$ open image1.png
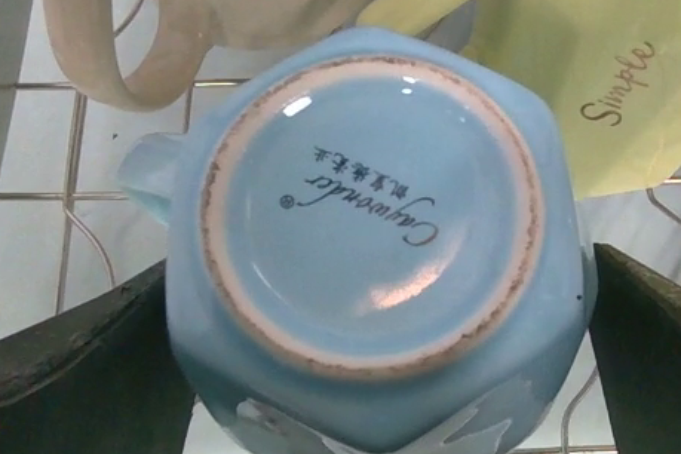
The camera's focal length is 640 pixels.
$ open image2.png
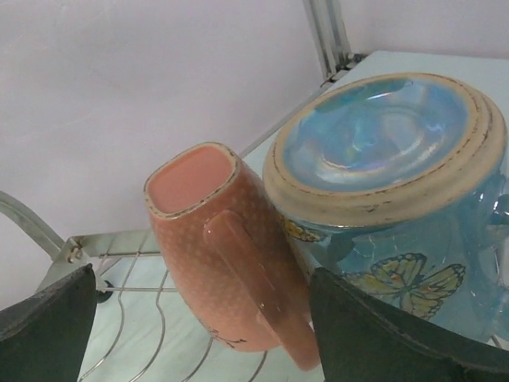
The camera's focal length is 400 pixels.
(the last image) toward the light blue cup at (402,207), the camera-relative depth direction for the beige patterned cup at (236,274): closer
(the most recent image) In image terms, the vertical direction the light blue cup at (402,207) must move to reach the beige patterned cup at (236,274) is down.
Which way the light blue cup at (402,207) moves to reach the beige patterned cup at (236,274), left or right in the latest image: left.
